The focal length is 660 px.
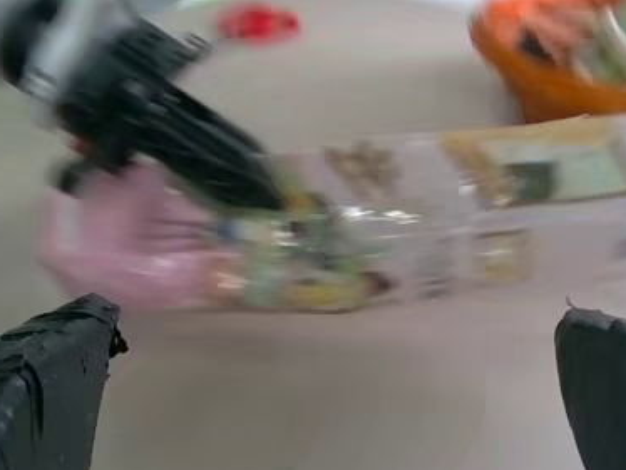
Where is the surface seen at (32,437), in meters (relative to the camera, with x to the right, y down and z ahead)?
(-0.030, 0.022, 0.067)

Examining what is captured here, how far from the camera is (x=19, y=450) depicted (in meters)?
0.063

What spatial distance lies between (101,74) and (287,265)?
0.358ft

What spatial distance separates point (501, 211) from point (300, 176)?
0.274 feet

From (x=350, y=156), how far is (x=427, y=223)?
0.043 m

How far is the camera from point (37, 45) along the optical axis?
274 millimetres

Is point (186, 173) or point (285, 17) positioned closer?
point (186, 173)

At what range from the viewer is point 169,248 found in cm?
28.3

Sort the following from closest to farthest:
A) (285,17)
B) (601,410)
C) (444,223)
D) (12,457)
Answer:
(12,457), (601,410), (444,223), (285,17)

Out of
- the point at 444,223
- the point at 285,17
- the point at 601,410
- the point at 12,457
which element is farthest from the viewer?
the point at 285,17

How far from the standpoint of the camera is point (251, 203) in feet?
0.927

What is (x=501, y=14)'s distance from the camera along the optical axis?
50.0cm

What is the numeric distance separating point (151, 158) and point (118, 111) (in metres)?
0.024

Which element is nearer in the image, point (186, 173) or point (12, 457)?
point (12, 457)

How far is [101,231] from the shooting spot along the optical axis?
0.942 feet

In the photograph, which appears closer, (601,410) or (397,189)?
(601,410)

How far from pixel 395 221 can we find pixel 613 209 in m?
0.085

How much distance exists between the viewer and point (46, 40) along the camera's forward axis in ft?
0.892

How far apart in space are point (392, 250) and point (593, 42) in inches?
12.53

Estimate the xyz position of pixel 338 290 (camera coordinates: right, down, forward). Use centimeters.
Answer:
(1.1, 2.4, 28.2)

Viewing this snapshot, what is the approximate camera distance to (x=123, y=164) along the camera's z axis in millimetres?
283

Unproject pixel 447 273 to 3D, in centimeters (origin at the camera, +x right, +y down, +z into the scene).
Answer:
(5.7, 1.7, 28.3)

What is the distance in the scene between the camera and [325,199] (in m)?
0.282
